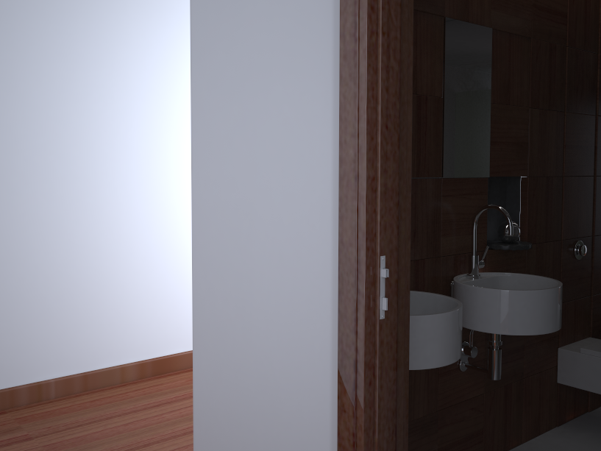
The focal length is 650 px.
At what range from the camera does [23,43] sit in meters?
3.51

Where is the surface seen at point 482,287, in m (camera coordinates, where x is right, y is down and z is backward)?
(0.68, 0.23, -2.43)

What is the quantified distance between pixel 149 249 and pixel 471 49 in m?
2.33

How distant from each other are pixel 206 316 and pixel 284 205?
0.52m

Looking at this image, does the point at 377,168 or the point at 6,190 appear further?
the point at 6,190

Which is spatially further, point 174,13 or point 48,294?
point 174,13

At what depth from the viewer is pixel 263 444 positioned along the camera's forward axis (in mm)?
1793

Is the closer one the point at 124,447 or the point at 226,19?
the point at 226,19

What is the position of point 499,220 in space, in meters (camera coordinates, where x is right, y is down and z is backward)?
(0.95, -0.02, -3.07)

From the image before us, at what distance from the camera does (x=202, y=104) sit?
1.95 metres

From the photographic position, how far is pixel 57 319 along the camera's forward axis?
3744 mm

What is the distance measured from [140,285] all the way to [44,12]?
5.44 feet

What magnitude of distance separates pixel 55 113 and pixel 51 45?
0.37 metres

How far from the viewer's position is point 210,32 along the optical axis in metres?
1.89

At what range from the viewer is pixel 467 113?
2.66 metres

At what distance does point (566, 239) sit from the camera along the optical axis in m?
3.24

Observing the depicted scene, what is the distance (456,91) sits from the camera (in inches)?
103

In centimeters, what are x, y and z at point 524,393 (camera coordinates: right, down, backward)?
(106, 80, -309)

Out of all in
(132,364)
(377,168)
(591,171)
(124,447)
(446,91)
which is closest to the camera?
(377,168)

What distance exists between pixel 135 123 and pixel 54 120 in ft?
1.57

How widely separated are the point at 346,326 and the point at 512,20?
1.98 meters

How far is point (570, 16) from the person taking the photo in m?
3.13

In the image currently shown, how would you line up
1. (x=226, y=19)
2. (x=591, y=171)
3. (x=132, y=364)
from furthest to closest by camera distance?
(x=132, y=364), (x=591, y=171), (x=226, y=19)
